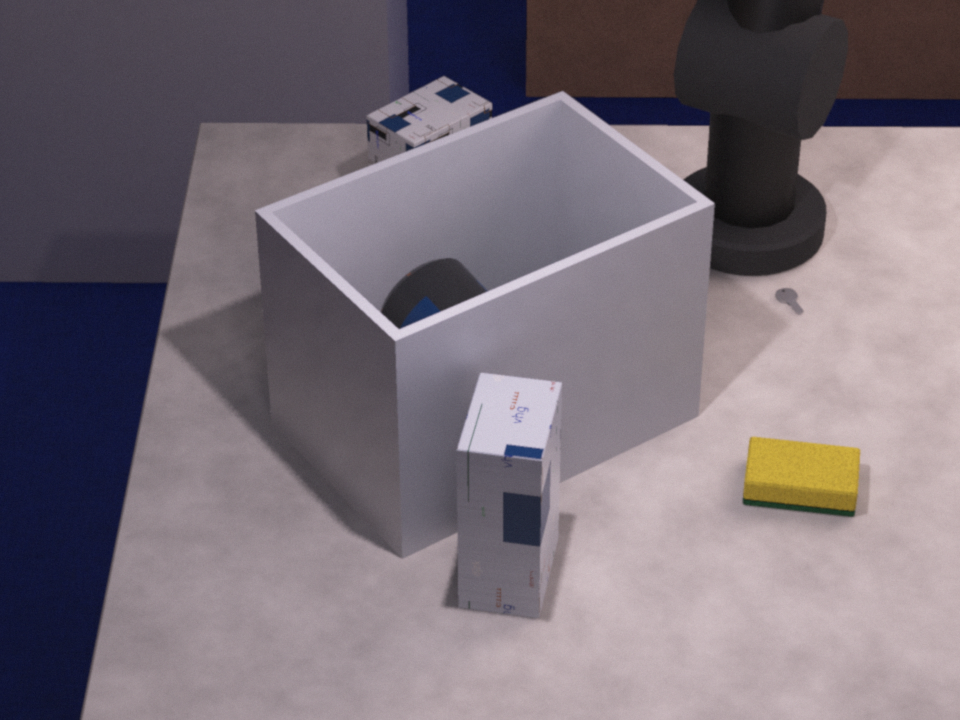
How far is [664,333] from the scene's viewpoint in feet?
6.095

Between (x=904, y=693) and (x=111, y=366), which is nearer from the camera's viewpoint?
(x=904, y=693)

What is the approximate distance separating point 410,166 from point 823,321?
424 mm

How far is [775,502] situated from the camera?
1854 mm

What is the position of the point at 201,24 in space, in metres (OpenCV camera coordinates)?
(-0.376, -0.452, 3.103)

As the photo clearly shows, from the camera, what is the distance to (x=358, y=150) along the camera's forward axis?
7.412ft

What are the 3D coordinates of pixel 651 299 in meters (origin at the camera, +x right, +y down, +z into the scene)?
(0.136, -0.048, 1.824)

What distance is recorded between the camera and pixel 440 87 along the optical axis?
2.048 m

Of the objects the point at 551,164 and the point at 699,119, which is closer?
the point at 551,164

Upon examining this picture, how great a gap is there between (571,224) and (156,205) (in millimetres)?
1419

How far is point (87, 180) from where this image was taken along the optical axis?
3.268 meters

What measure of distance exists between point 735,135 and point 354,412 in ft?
1.566

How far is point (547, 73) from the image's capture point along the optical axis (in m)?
3.741

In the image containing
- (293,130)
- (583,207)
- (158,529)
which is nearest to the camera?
(158,529)

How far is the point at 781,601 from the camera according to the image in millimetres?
1775

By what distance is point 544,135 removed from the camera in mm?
1936

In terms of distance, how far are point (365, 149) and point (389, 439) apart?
579 mm
